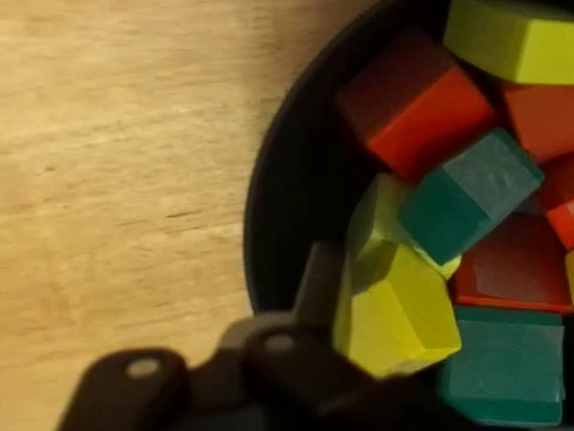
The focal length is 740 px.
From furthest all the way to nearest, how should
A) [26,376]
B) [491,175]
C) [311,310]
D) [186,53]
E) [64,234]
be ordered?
[26,376] → [64,234] → [186,53] → [491,175] → [311,310]

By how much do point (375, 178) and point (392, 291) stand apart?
0.055 m

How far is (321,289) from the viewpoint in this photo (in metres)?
0.134

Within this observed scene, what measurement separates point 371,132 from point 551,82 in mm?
56

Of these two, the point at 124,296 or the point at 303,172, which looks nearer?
the point at 303,172

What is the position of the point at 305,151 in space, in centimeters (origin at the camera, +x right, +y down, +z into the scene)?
(0.6, -2.1, 24.4)

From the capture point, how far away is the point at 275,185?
0.222 meters

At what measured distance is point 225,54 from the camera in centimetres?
26.5

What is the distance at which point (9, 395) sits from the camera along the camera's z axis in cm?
31.6

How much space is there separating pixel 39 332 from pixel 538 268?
19.0 centimetres

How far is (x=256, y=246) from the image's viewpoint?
20.8 cm

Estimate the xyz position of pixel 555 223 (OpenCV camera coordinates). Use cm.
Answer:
(8.8, 0.3, 23.4)

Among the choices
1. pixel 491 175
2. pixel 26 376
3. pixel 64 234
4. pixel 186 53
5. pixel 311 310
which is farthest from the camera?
pixel 26 376

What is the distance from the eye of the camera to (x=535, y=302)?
23.7 cm

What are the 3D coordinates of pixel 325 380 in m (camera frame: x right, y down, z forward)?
(0.006, 0.023, 0.104)

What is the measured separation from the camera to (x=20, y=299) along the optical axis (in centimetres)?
30.2

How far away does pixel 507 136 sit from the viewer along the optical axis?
0.224 metres

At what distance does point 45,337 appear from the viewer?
1.006 ft

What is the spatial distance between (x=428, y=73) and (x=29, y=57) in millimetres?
137

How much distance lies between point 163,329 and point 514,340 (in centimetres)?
13.7

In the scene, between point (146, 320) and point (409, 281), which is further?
point (146, 320)

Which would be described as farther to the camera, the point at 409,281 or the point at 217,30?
the point at 217,30

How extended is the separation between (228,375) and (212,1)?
173mm
